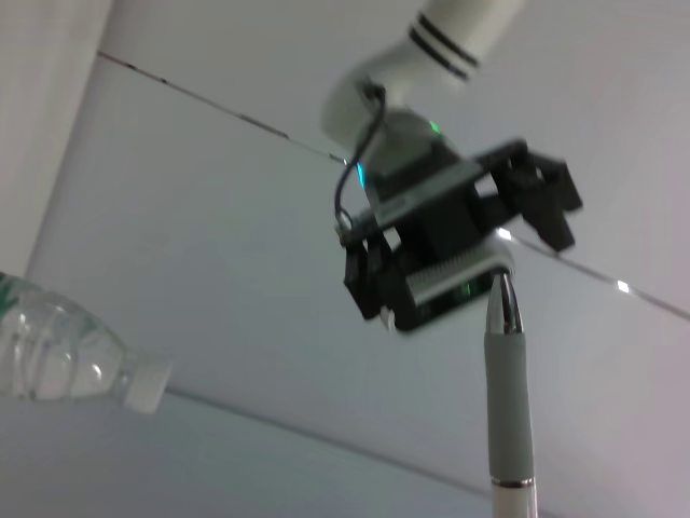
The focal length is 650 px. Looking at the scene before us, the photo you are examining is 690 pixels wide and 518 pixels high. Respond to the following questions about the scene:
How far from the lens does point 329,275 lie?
828mm

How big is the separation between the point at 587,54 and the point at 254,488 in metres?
0.629

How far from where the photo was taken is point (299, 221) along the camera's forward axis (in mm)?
805

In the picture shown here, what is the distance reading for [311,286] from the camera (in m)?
0.831

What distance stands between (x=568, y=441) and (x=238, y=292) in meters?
0.503

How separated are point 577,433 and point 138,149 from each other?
0.690 meters

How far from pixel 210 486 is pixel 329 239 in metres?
0.317

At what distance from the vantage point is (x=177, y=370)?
0.851m

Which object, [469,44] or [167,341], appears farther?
[167,341]

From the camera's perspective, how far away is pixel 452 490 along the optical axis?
92.2cm

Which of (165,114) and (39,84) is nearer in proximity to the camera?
(39,84)

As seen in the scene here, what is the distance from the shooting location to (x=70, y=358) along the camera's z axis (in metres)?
0.336

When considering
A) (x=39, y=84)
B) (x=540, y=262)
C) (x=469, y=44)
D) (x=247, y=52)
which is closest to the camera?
(x=469, y=44)

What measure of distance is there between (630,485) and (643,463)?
0.126 feet

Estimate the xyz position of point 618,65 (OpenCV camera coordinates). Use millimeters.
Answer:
(308, -227, 764)

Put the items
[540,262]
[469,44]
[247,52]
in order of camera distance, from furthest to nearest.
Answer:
[540,262] → [247,52] → [469,44]

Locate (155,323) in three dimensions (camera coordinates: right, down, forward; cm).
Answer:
(-24.9, 7.9, 83.2)

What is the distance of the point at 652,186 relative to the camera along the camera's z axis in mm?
812

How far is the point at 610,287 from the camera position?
852 millimetres

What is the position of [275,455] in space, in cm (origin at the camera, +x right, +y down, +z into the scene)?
(-9.6, 24.5, 82.5)

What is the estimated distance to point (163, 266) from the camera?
81.2 centimetres

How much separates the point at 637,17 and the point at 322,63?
361 millimetres

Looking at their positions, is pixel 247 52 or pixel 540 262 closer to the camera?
pixel 247 52
